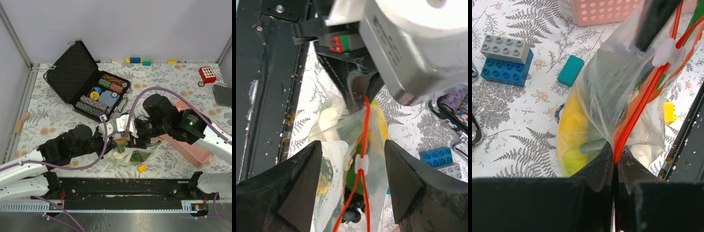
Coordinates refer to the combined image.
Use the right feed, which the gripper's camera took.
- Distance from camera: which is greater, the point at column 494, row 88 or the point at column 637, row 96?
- The point at column 494, row 88.
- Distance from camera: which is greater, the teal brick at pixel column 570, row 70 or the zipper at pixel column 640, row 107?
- The teal brick.
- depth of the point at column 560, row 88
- Roughly 36.4 centimetres.
